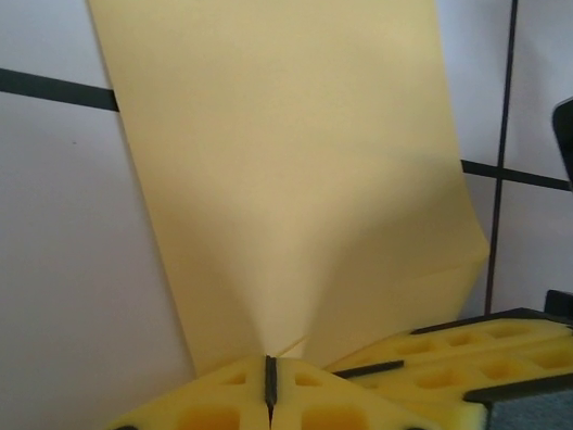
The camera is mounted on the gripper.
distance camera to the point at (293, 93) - 10 centimeters
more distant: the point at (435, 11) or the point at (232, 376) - The point at (435, 11)
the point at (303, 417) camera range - 7 centimeters
